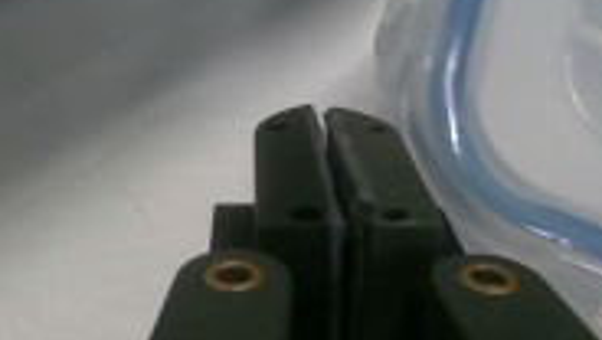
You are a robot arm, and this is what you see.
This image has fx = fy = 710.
(1) From this vantage point, how far off is the spot at (426, 292)? Round it.
Solution: about 7 cm
(2) Can you estimate how far the spot at (184, 119) is from the spot at (302, 207)? Round it.
Solution: about 6 cm
(3) How much farther than the spot at (368, 253) is the spot at (184, 119) from the camera? Round it.
Solution: about 6 cm
(4) quick q: the spot at (129, 40) farther from cam than the spot at (377, 331)?
Solution: yes
(5) The spot at (489, 312) from the spot at (129, 40), distance? Round it.
Solution: about 10 cm
(6) The spot at (302, 207): less than 5 cm from camera?
Solution: no
(7) The spot at (489, 312) closer than 10 cm to the lens?
Solution: yes
